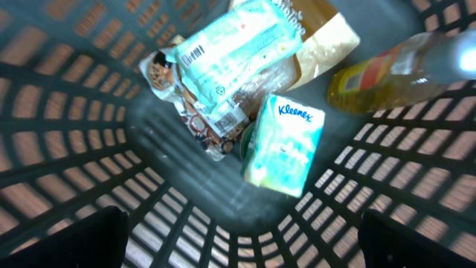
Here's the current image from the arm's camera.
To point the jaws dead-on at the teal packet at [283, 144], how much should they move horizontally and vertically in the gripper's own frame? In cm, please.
right by 3.7 centimetres, then down by 2.0 centimetres
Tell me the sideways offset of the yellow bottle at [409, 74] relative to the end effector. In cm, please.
right by 12.7 centimetres
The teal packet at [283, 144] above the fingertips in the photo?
yes
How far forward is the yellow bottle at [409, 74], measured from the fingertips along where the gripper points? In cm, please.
roughly 10.8 centimetres
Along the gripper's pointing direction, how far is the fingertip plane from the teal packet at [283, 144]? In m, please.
roughly 0.101 metres
